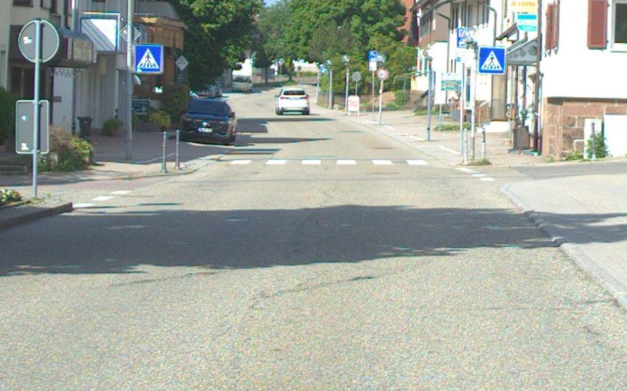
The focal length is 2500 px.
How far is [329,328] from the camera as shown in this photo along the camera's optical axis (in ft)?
59.6

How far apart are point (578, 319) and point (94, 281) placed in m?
5.61

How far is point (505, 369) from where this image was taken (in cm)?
1519

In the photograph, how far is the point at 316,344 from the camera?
16816 mm

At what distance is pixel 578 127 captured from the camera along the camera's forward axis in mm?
69881

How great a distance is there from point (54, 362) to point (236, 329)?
2570 millimetres

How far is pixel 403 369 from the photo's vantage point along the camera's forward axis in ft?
49.9

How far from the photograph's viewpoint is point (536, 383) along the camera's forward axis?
1441 centimetres

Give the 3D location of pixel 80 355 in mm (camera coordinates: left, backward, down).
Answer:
(1483, -16009, 1014)

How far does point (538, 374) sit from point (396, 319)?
400 cm

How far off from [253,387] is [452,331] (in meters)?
3.78

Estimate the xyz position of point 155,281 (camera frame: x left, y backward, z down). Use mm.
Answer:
(1456, -23110, 781)

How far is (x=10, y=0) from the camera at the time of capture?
65753 mm

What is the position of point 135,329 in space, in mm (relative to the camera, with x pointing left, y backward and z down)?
(1267, -17909, 947)

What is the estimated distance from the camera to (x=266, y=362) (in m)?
15.6

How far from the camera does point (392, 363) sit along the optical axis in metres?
15.5
